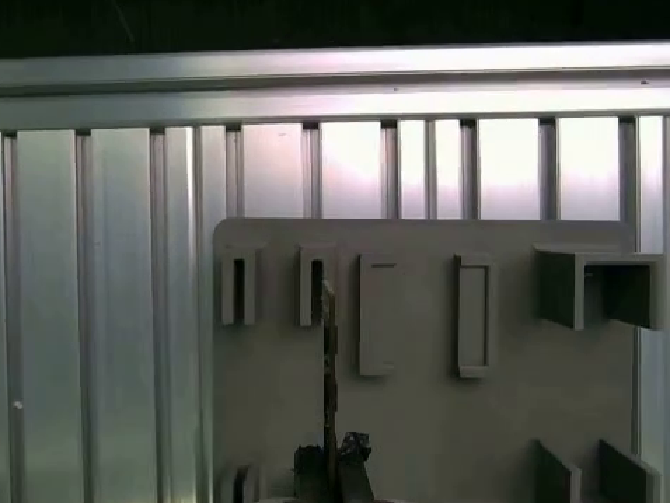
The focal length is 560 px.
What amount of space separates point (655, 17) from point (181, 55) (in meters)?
1.143

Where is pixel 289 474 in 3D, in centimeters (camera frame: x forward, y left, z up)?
(28.1, 2.3, -11.2)

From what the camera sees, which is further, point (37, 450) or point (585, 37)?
point (585, 37)

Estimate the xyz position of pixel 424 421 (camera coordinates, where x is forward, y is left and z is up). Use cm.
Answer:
(28.3, -4.4, -8.4)

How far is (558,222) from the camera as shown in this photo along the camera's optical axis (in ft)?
0.923

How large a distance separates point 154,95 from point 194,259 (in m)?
0.087

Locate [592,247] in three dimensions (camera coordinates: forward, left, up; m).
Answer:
(0.282, -0.125, 0.002)

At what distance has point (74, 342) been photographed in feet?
0.916

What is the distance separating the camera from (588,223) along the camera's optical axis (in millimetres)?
283

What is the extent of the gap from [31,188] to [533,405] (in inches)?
10.92

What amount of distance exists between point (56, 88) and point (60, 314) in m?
0.118

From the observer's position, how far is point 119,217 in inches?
10.92

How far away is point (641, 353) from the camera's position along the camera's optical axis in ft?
0.953

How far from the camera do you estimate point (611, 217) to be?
28.8 cm

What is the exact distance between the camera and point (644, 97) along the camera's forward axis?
286mm

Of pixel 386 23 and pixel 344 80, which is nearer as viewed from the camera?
pixel 344 80

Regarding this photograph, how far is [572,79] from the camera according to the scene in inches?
11.19

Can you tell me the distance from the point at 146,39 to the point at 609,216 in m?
1.011

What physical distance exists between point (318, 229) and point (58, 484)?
19.2cm

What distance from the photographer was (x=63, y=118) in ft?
0.901

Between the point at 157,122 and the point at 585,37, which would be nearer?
the point at 157,122
